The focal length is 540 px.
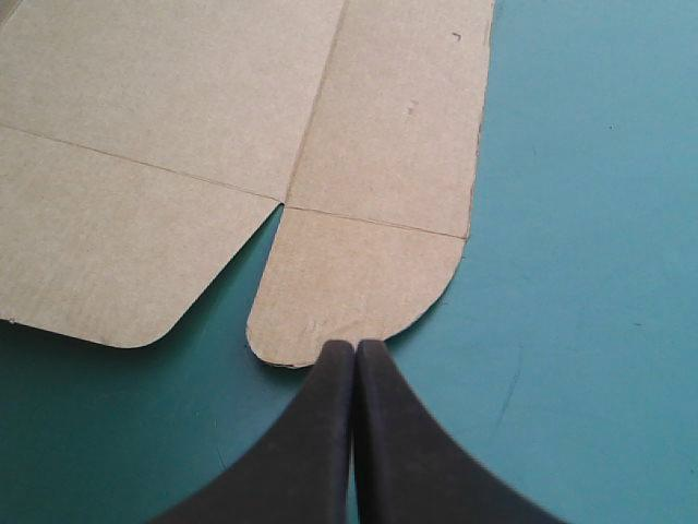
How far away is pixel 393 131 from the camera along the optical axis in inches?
12.28

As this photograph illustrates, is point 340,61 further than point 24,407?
Yes

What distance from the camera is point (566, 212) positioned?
28.8 centimetres

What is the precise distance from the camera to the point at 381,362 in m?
0.105

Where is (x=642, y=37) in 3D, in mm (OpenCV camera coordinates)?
(193, -130, 356)

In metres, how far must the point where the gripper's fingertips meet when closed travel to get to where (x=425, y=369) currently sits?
0.130

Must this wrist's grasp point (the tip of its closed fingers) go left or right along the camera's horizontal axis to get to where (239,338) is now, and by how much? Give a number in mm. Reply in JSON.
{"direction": "left", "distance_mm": 52}

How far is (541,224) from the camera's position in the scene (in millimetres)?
284

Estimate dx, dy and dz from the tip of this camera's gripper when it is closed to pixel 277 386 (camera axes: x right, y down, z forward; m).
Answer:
(-0.033, 0.035, 0.117)

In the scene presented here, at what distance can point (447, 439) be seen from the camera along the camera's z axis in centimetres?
8.0

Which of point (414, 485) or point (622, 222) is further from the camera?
point (622, 222)

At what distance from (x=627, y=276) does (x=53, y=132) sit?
0.315 metres

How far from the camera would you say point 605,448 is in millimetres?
231

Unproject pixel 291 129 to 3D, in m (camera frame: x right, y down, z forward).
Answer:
(-0.032, -0.062, 0.311)

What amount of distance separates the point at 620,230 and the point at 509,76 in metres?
0.117

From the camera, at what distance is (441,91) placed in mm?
329

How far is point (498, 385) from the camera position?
0.242 m

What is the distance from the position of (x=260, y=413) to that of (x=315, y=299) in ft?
0.187

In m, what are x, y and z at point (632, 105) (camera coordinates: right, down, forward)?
(0.171, -0.079, 0.327)

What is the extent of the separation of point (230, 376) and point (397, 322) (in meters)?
0.080

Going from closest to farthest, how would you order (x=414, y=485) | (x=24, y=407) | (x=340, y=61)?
(x=414, y=485)
(x=24, y=407)
(x=340, y=61)

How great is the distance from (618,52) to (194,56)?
26.9cm

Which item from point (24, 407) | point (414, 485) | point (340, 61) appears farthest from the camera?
point (340, 61)

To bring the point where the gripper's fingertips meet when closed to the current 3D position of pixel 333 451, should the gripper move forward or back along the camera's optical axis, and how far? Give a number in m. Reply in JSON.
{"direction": "back", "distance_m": 0.046}

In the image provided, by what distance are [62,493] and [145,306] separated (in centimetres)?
8.2

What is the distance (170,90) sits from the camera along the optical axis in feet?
1.058
